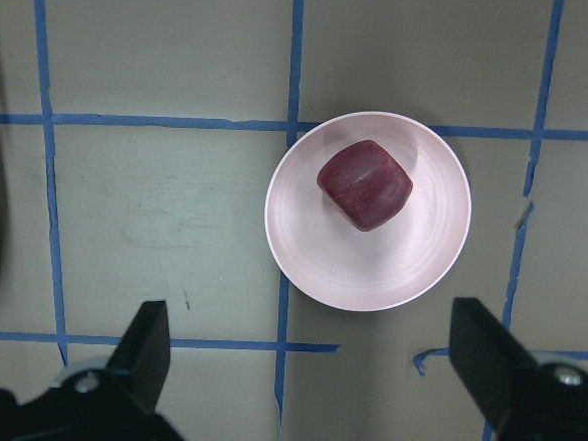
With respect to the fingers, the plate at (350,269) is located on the right.
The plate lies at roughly 0.485 metres from the camera.
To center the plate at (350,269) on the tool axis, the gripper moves 0.059 metres right and 0.101 metres down.
